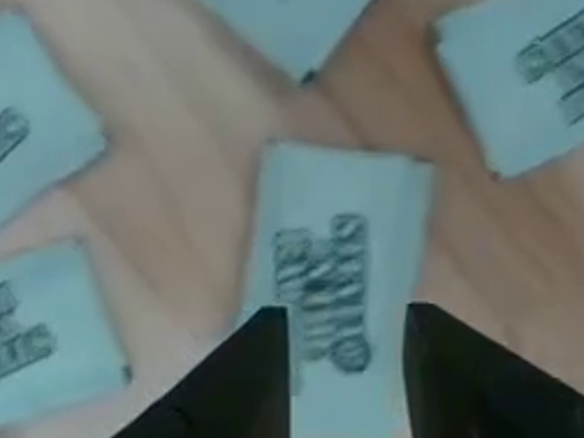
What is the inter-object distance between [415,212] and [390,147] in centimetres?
1.4

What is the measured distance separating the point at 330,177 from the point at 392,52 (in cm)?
2.8

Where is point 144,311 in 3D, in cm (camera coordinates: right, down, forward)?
(-3.1, 2.0, 16.0)

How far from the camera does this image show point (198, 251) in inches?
6.20

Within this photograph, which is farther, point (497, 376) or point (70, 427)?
point (70, 427)

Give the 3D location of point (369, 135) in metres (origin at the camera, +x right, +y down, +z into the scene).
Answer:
(0.016, -0.017, 0.152)

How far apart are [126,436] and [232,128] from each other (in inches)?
3.70

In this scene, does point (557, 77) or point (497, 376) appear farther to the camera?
point (557, 77)

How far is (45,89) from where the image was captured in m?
0.152

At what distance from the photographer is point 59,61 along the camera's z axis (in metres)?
0.152

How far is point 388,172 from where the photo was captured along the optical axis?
0.499ft

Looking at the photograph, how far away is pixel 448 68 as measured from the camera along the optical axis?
0.148 m

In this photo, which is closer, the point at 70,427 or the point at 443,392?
the point at 443,392

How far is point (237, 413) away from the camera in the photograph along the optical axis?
71 millimetres

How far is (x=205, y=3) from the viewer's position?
0.486 feet

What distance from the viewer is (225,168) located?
0.154 metres

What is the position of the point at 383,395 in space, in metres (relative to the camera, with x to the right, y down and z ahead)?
(0.019, 0.037, 0.161)

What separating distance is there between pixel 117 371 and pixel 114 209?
0.116 ft

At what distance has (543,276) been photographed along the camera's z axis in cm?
15.6

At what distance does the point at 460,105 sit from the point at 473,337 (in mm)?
68

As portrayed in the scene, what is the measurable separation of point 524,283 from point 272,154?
59 mm
